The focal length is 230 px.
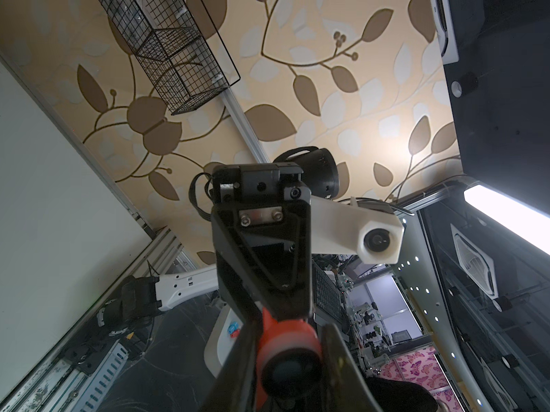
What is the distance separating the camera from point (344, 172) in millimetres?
681

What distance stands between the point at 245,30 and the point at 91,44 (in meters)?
0.392

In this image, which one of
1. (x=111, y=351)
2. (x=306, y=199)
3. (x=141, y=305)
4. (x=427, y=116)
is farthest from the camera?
(x=427, y=116)

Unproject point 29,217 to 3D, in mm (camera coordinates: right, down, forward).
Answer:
(-480, 20, 484)

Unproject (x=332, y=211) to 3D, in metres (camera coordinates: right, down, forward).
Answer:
(0.049, 0.004, 0.189)

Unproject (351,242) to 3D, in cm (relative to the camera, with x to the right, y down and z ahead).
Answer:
(6.4, 2.8, 18.6)

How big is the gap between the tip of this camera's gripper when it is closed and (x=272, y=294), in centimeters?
1.8

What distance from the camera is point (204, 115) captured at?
0.656m

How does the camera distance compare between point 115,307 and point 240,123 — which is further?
point 240,123

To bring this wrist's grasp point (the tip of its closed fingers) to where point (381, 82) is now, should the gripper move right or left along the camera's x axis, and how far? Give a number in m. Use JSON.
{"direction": "right", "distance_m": 0.273}

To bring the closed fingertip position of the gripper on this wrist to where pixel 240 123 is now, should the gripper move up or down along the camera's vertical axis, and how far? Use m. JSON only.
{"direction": "up", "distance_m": 0.258}

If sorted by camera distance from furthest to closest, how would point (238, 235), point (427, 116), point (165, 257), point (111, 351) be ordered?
point (165, 257) → point (427, 116) → point (111, 351) → point (238, 235)

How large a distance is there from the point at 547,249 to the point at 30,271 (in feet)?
3.116

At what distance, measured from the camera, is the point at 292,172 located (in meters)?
0.172

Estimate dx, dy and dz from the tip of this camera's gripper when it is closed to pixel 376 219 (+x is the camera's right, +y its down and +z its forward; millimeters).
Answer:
(72, -41, 77)

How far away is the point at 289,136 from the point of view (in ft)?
2.138

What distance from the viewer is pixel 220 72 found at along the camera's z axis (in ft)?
1.880

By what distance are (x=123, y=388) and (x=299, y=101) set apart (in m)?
0.735

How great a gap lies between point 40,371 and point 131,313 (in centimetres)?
14.3

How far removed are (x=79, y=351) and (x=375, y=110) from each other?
0.827m

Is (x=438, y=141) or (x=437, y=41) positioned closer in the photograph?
(x=437, y=41)

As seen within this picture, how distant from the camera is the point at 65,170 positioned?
1.908 ft

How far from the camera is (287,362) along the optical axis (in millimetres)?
67

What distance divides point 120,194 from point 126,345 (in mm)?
415

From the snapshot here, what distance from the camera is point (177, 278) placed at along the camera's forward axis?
1.645 feet

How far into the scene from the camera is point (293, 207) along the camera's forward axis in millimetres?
160

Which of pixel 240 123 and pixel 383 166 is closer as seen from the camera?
pixel 240 123
